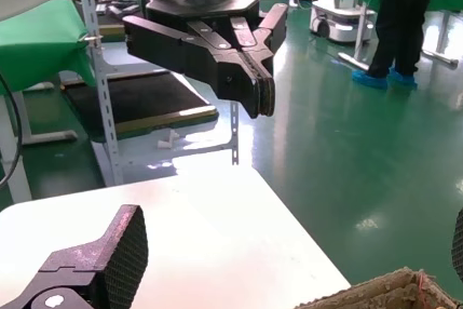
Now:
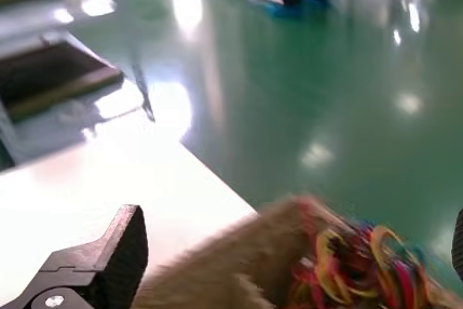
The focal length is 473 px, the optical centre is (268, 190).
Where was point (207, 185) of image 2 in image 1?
[296, 234]
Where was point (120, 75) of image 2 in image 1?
[215, 113]
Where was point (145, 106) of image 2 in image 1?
[233, 147]
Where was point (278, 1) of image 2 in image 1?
[363, 67]
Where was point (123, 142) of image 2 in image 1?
[224, 179]
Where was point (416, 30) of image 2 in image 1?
out of view
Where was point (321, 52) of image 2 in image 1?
[396, 123]
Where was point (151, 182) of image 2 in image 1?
[247, 221]
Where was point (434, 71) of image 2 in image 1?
out of view
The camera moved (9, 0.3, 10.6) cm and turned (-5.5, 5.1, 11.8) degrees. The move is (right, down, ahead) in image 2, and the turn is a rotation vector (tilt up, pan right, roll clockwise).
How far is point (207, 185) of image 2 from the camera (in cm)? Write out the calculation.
Same point in image 1: (296, 234)
Lens distortion: small
Corrected for the turn = (296, 234) rotated by (5.5, -5.1, -11.8) degrees = (258, 186)
Disparity in x = 258 - 207 = 51 px
Pixels from centre = 258 - 268 = -10 px
Depth = (focal length · move right - pixels from centre · move ahead) / disparity = (473 · 9 - (-10) · 10.6) / 51 = (4257 - (-106)) / 51 = 4363 / 51 = 85.5 cm
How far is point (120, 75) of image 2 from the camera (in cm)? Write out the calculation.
Same point in image 1: (215, 113)
Lens distortion: small
Corrected for the turn = (215, 113) rotated by (5.5, -5.1, -11.8) degrees = (151, 82)
Disparity in x = 151 - 120 = 31 px
Pixels from centre = 151 - 268 = -117 px
Depth = (focal length · move right - pixels from centre · move ahead) / disparity = (473 · 9 - (-117) · 10.6) / 31 = (4257 - (-1240.2)) / 31 = 5497.2 / 31 = 177.3 cm
